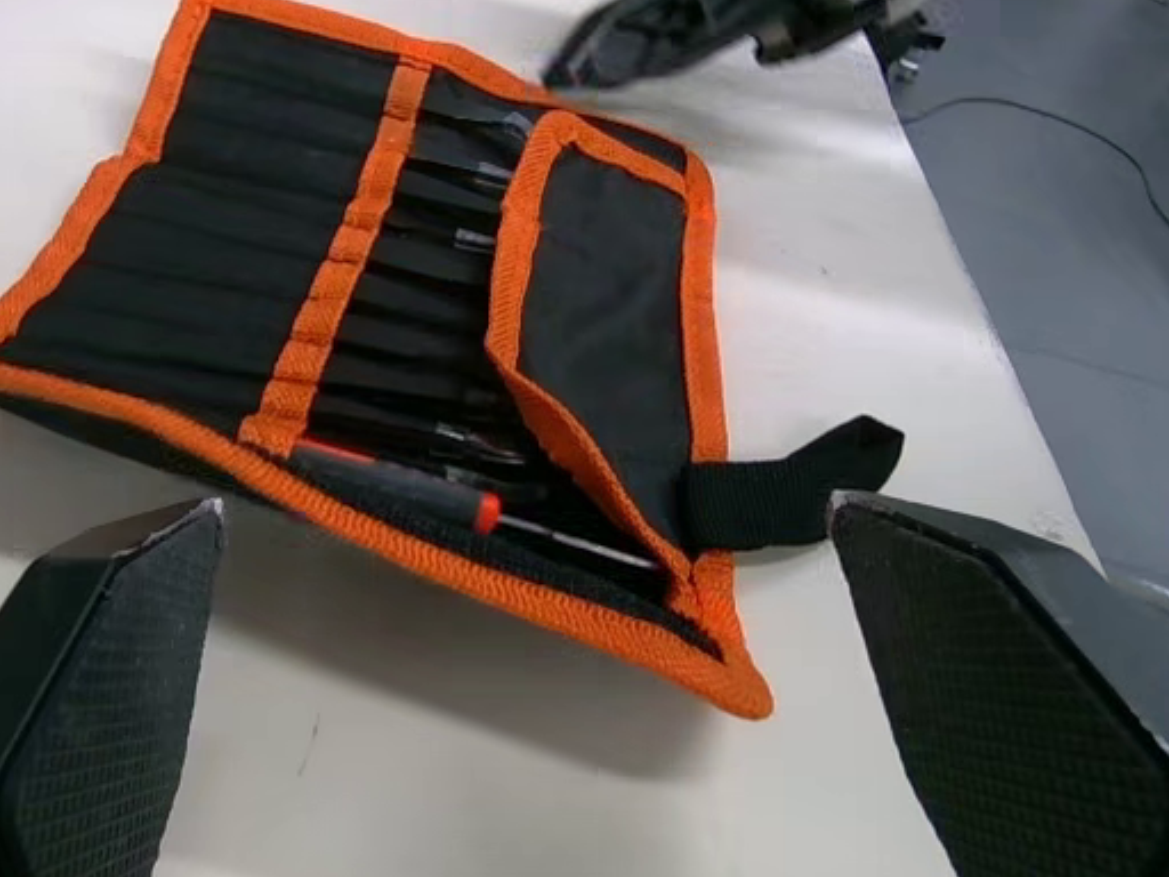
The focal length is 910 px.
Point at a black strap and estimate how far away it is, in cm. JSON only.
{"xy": [784, 494], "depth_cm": 19.4}
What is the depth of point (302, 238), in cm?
22.4
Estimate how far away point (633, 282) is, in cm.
23.8
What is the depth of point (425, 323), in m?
0.21
